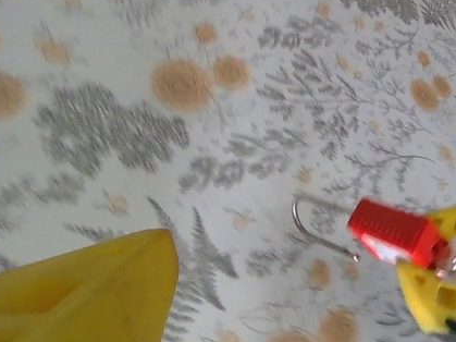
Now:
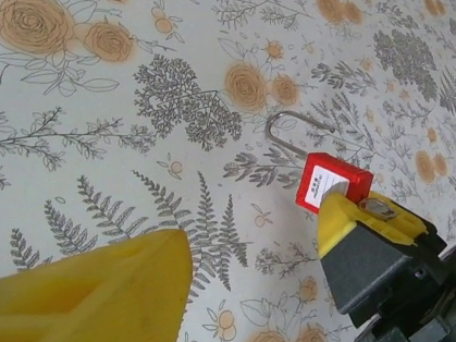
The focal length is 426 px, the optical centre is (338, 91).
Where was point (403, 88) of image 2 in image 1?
[375, 20]
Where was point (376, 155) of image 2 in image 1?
[361, 103]
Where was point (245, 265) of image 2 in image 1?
[235, 277]
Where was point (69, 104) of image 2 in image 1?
out of view
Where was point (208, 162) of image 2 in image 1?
[158, 184]
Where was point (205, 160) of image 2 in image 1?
[153, 184]
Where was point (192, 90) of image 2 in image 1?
[113, 114]
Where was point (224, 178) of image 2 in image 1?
[183, 194]
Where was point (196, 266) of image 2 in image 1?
[175, 299]
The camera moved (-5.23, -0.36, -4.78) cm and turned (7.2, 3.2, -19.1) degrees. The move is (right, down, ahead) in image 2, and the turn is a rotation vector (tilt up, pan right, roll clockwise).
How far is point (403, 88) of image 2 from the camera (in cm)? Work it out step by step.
Match in image 1: (375, 20)
Lens distortion: small
Corrected for the turn = (375, 20) rotated by (-7.2, -3.2, 19.1) degrees = (363, 85)
Disparity in x = 363 - 403 = -40 px
Pixels from centre = 363 - 338 = 25 px
Depth = (focal length · move right - pixels from centre · move ahead) / disparity = (426 · (-5.23) - 25 · (-4.78)) / (-40) = (-2227.98 - (-119.5)) / (-40) = -2108.48 / (-40) = 52.7 cm
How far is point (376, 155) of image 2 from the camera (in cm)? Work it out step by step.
Match in image 1: (361, 103)
Lens distortion: small
Corrected for the turn = (361, 103) rotated by (-7.2, -3.2, 19.1) degrees = (324, 159)
Disparity in x = 324 - 376 = -52 px
Pixels from centre = 324 - 338 = -14 px
Depth = (focal length · move right - pixels from centre · move ahead) / disparity = (426 · (-5.23) - (-14) · (-4.78)) / (-52) = (-2227.98 - 66.92) / (-52) = -2294.9 / (-52) = 44.1 cm
